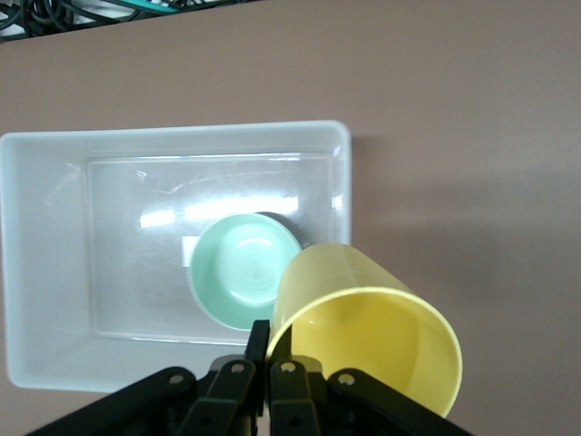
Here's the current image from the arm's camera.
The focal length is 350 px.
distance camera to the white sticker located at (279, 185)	no white sticker visible
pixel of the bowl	(244, 272)
